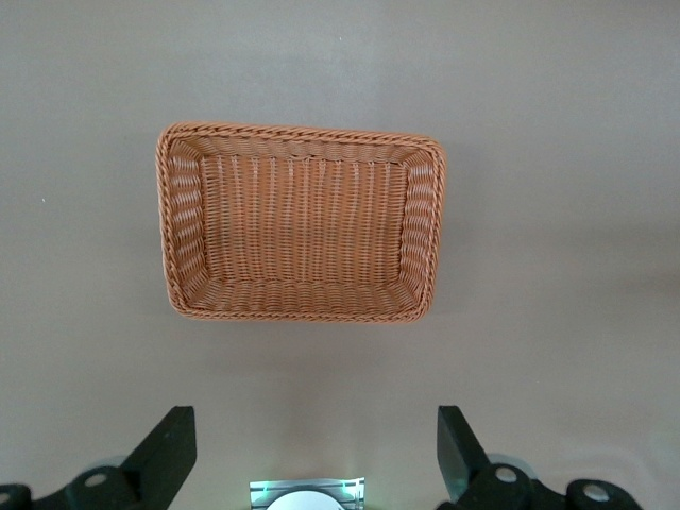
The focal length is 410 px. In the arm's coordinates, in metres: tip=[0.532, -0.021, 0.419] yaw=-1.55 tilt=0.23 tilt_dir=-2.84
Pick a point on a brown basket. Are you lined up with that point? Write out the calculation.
Brown basket: at (291, 223)
Going straight down, the gripper lands at: (314, 211)
Error right in the picture ≈ -0.032 m
Error up in the picture ≈ -0.015 m
Picture right, in the arm's axes = (cos(yaw), sin(yaw)) = (cos(-1.55), sin(-1.55)) = (0.021, -1.000)
Picture up, in the arm's axes = (-sin(yaw), cos(yaw)) = (1.000, 0.021)
Move = error right × picture right + error up × picture up = -0.032 × (0.021, -1.000) + (-0.015) × (1.000, 0.021) = (-0.016, 0.032) m
New position = tip + move = (0.532, -0.021) + (-0.016, 0.032) = (0.516, 0.011) m
Distance to move = √((-0.016)² + 0.032²) = 0.036 m
Lined up (within 0.02 m)? 0.036 ≥ 0.02, so no
